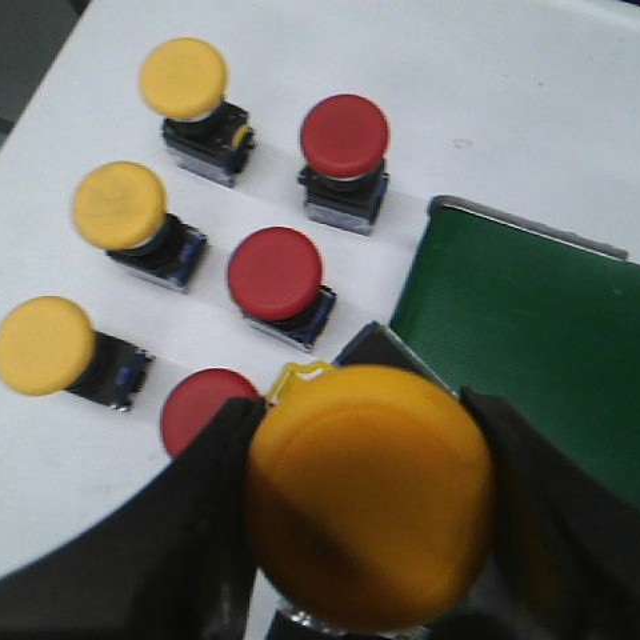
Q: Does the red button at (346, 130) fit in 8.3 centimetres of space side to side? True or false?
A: True
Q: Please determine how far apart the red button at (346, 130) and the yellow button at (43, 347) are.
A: Approximately 14.7 centimetres
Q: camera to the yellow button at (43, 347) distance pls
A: Approximately 25.6 centimetres
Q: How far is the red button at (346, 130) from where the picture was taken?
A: Approximately 27.3 centimetres
